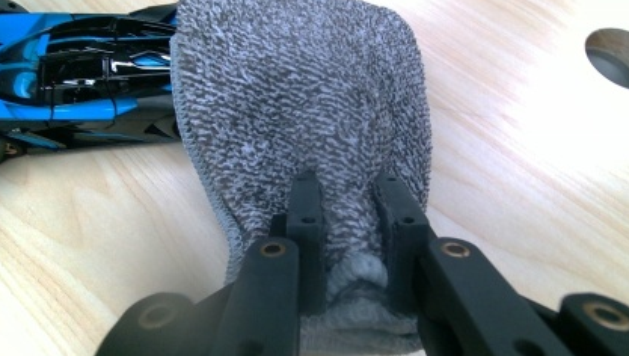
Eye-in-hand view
**depth from camera for the disc at [614, 58]
[cm] Round it. Format: JSON**
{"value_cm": 20}

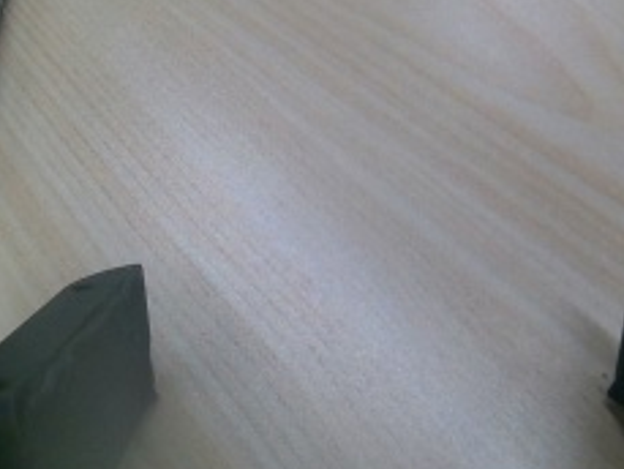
**depth from camera for the surface at [546, 167]
[cm] Round it. Format: JSON**
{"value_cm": 12}

